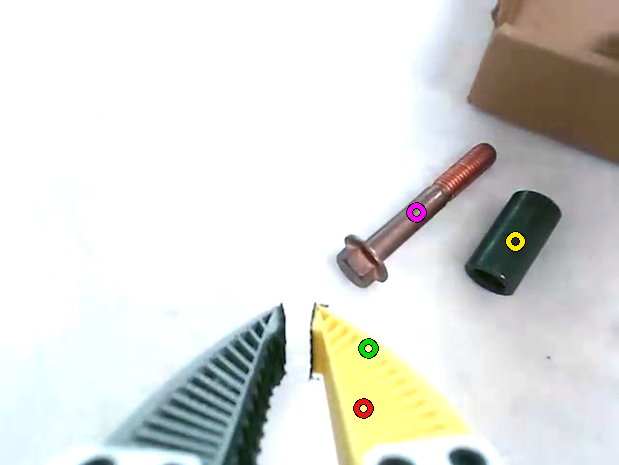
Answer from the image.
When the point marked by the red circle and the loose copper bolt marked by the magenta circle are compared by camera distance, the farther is the loose copper bolt marked by the magenta circle.
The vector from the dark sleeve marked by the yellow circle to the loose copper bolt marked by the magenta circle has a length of 33 millimeters.
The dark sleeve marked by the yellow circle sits 141 millimeters from the camera.
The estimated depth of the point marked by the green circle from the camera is 105 millimeters.
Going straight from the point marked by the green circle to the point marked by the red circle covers 20 millimeters.
